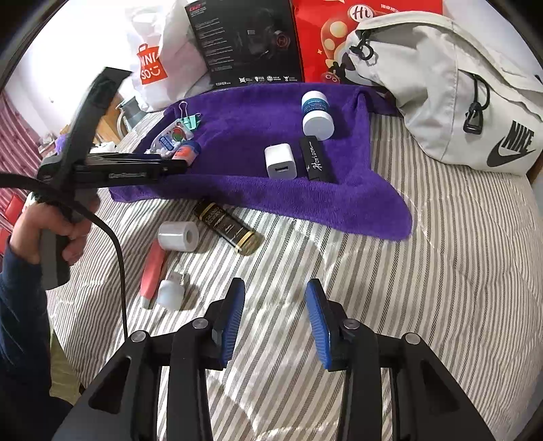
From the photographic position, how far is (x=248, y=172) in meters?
0.22

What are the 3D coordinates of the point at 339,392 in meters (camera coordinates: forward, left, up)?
(0.113, -0.046, -0.118)

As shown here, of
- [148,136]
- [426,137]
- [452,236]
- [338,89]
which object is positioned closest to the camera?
[452,236]

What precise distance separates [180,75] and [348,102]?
357 millimetres

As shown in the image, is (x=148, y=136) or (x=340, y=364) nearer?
(x=340, y=364)

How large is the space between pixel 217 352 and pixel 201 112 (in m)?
0.38

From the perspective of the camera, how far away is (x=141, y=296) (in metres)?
0.17

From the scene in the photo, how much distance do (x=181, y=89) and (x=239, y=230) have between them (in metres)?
0.41

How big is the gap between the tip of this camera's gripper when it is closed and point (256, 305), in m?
0.04

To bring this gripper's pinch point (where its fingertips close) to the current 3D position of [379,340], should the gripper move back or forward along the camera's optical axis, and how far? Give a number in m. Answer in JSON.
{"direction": "back", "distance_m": 0.059}

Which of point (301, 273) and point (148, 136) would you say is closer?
point (301, 273)

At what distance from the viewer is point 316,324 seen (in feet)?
0.29

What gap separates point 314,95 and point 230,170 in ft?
0.48

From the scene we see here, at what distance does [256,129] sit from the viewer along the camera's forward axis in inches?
10.30

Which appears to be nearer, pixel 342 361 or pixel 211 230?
pixel 342 361

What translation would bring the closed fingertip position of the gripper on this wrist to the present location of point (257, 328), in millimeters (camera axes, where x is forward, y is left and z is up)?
(19, 16, -39)

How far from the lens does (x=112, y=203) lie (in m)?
0.27

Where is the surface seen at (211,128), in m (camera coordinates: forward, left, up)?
(0.290, 0.102, 0.162)

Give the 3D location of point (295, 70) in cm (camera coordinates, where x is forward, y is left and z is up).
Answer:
(29.8, -3.6, 29.2)

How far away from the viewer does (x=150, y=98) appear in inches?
14.30

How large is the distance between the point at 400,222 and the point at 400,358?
0.415 ft

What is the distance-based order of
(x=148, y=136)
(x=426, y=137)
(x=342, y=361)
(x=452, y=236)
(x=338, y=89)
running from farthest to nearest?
(x=148, y=136)
(x=338, y=89)
(x=426, y=137)
(x=452, y=236)
(x=342, y=361)

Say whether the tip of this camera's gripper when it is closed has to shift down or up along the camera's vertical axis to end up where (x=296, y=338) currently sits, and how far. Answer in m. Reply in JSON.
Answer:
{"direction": "down", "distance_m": 0.044}

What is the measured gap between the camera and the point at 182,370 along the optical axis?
50 mm

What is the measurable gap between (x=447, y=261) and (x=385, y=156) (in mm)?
135

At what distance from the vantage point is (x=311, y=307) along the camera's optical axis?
102mm

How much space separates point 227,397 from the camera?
122mm
